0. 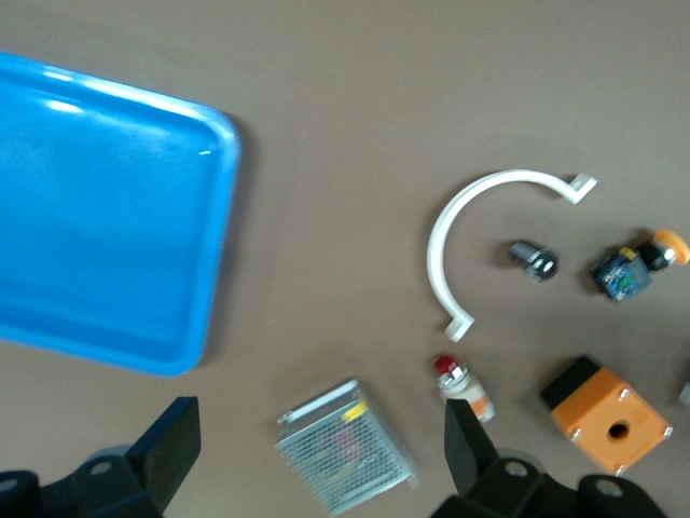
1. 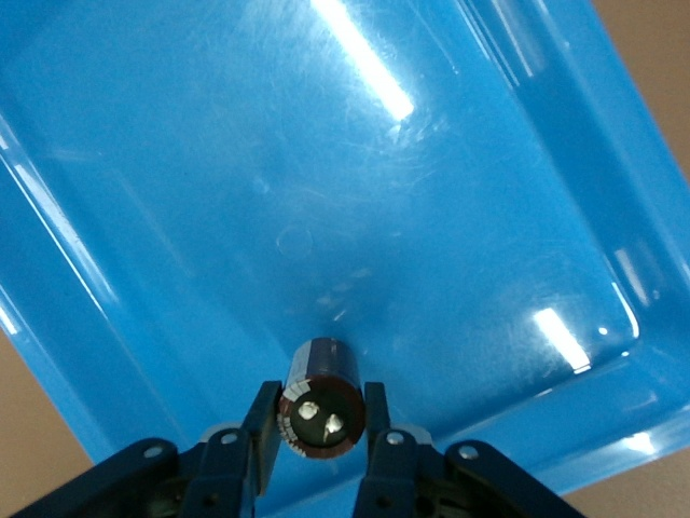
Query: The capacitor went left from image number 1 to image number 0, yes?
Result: No.
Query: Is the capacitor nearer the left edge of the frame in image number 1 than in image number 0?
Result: Yes.
